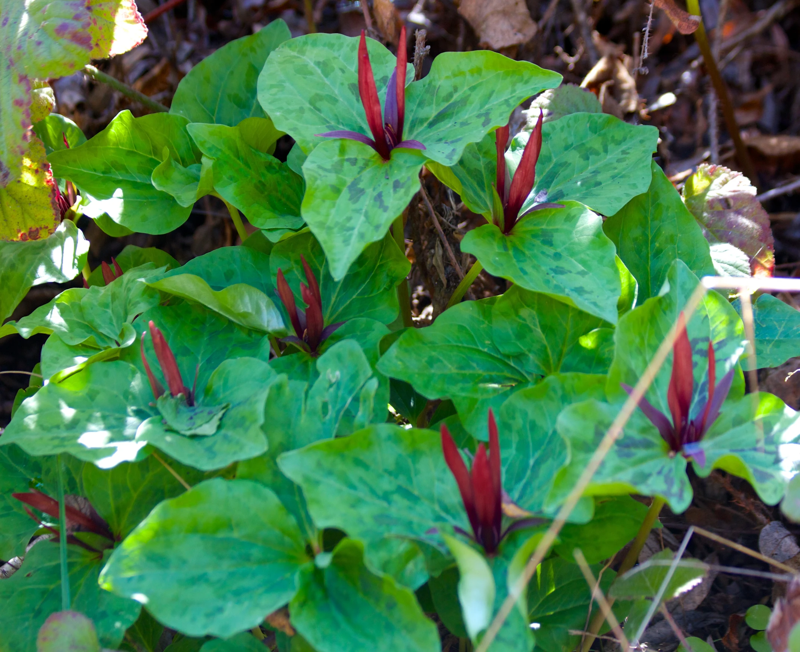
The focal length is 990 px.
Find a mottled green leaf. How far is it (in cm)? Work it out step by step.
Location: (210, 558)
Opposite edges: (100, 584), (301, 538)
Size in pixels = √((301 - 100)² + (584 - 538)²) = 206 px
True size ≈ 7.1 cm
Distance from the camera = focal length × true size / size in pixels = 990 × 7.1 / 206 = 34.1 cm
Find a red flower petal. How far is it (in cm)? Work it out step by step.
Location: (371, 98)
Opposite edges: (362, 29), (384, 159)
Size in pixels = √((384 - 362)² + (159 - 29)²) = 132 px
True size ≈ 5.4 cm
Distance from the camera = focal length × true size / size in pixels = 990 × 5.4 / 132 = 40.5 cm
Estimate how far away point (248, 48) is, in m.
0.51
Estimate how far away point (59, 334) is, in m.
0.43
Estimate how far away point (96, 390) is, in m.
0.40
